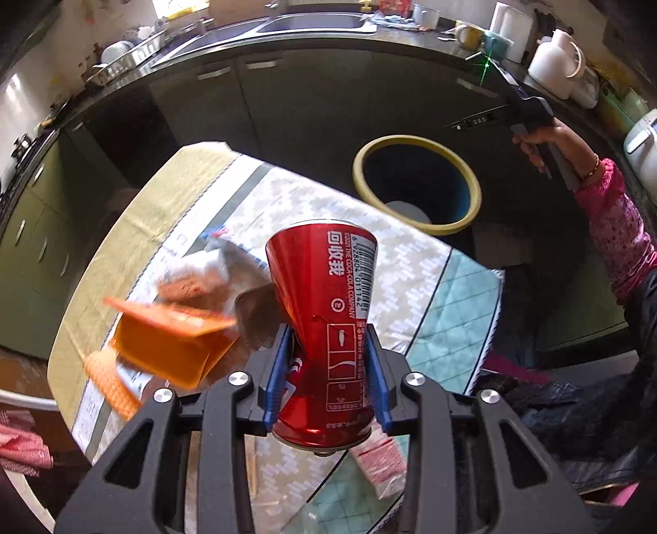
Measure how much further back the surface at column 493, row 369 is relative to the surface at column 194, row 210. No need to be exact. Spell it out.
One hundred nineteen millimetres

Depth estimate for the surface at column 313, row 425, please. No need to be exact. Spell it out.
Eighty-nine millimetres

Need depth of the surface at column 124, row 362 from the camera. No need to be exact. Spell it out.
One hundred seventy-three millimetres

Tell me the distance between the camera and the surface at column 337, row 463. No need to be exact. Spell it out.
Two hundred one millimetres

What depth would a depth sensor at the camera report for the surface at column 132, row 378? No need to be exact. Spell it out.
One hundred sixty-two millimetres

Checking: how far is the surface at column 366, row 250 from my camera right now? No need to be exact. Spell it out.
One hundred fourteen millimetres

